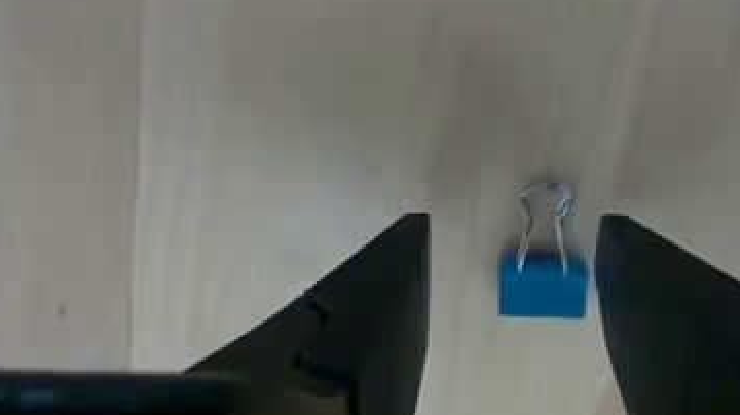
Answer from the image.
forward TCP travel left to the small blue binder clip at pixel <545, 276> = 1 centimeter
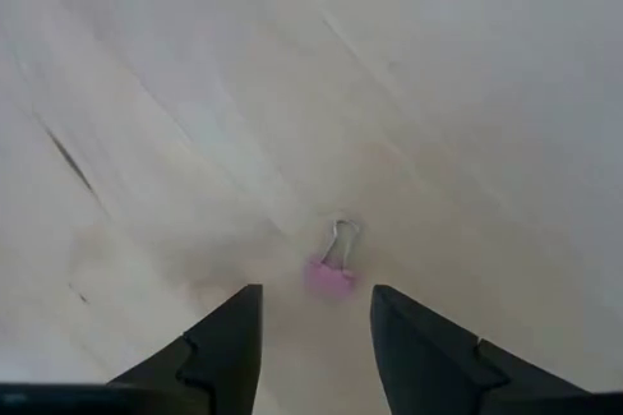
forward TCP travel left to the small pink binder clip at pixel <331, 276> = 3 centimeters
